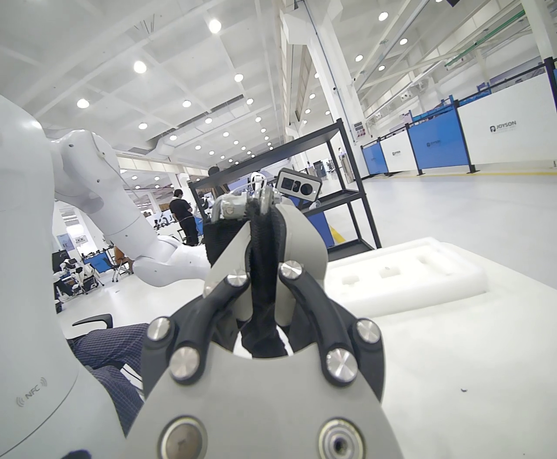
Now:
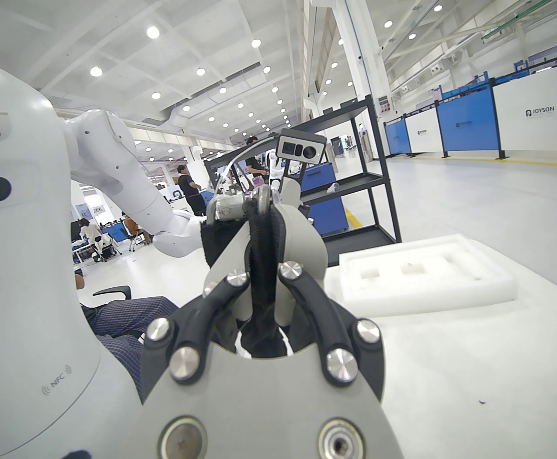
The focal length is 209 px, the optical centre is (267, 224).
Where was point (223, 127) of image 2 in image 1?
[209, 154]
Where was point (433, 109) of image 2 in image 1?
[404, 131]
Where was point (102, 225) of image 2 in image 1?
[83, 256]
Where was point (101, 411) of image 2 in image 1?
[78, 429]
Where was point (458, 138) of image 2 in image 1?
[430, 156]
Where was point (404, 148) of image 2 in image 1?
[382, 168]
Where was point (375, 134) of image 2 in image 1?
[348, 154]
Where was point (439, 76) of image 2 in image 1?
[408, 102]
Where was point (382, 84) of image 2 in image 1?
[357, 111]
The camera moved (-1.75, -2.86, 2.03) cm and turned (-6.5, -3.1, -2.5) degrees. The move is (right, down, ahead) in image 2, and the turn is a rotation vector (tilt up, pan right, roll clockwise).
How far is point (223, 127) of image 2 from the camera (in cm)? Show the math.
Match in image 1: (209, 154)
Lens distortion: small
Without the rotation = (209, 154) rotated by (6.5, 3.1, 2.5) degrees = (222, 125)
Disparity in y = 125 − 127 = -2 px, too small to triangulate
Depth by eye ≈ 693.1 cm
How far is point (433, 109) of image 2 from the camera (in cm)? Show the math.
Match in image 1: (404, 131)
Lens distortion: too large to triangulate
Depth by eye ≈ 384.2 cm
